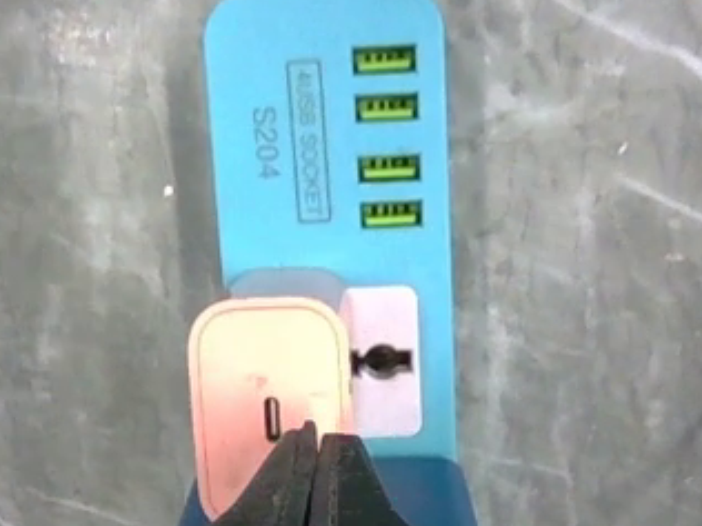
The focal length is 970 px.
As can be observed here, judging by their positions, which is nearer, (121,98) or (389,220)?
(389,220)

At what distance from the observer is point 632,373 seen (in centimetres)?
23.7

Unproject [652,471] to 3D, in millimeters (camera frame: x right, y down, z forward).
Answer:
(77, 53, 242)

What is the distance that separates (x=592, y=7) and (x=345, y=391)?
114mm

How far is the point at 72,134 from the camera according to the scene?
0.233 meters

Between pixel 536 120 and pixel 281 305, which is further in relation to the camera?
pixel 536 120

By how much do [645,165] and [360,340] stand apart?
8.1cm

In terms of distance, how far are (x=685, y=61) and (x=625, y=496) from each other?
108mm

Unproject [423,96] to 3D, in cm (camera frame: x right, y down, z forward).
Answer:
(1.5, -3.3, 19.8)

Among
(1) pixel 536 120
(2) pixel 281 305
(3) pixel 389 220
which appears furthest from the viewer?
(1) pixel 536 120

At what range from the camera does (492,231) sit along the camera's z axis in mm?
233

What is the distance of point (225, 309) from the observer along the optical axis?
0.531ft

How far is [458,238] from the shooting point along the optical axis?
23.3 centimetres

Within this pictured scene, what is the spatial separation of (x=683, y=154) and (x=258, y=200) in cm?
10.1

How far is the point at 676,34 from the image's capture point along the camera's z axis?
22.3cm

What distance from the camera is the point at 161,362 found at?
0.242 meters

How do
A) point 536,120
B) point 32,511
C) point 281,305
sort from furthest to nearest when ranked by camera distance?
point 32,511 → point 536,120 → point 281,305

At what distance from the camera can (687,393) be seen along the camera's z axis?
0.780ft

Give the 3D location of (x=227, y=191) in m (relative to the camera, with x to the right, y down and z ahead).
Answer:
(-0.026, -0.014, 0.202)

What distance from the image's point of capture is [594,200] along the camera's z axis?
230mm

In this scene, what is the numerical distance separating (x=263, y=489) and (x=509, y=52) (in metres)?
0.143

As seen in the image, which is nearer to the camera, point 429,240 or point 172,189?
point 429,240
